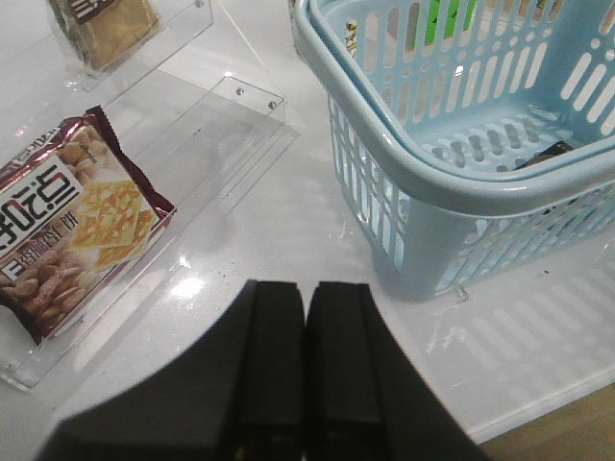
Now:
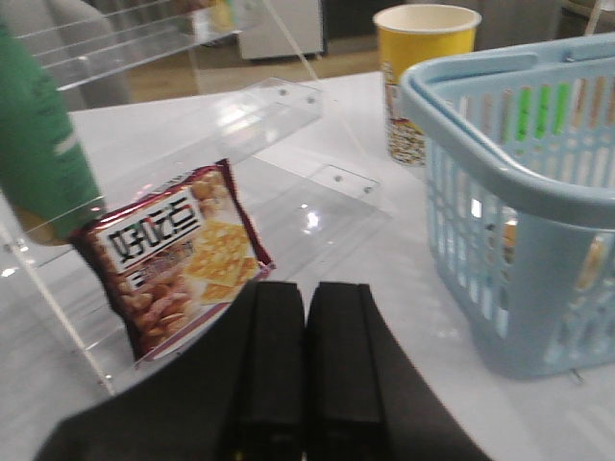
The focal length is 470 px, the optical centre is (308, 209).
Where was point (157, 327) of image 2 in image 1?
[51, 307]
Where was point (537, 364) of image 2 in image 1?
[429, 291]
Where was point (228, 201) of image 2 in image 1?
[109, 155]
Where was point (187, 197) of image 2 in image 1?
[57, 164]
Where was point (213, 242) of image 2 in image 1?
[99, 206]
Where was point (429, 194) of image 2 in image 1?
[330, 126]
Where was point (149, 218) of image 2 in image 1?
[14, 200]
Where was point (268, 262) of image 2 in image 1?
[170, 209]
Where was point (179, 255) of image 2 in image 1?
[60, 231]
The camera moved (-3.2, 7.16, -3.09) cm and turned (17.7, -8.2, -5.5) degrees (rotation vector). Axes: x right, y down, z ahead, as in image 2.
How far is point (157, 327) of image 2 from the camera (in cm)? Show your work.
Match in image 1: (51, 307)
Lens distortion: small
Corrected for the turn = (51, 307) rotated by (-17.7, 8.2, 5.5) degrees = (95, 437)
Shift in y = 437 - 327 = 110 px
Pixels from centre = 437 - 209 = 228 px
Depth = (focal length · move down - pixels from centre · move ahead) / shift = (470 · 7.16 - 228 · (-3.09)) / 110 = (3365.2 - (-704.52)) / 110 = 4069.72 / 110 = 37.0 cm
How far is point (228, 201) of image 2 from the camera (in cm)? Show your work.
Match in image 1: (109, 155)
Lens distortion: small
Corrected for the turn = (109, 155) rotated by (-17.7, 8.2, 5.5) degrees = (182, 286)
Shift in y = 286 - 201 = 85 px
Pixels from centre = 286 - 209 = 77 px
Depth = (focal length · move down - pixels from centre · move ahead) / shift = (470 · 7.16 - 77 · (-3.09)) / 85 = (3365.2 - (-237.93)) / 85 = 3603.13 / 85 = 42.4 cm
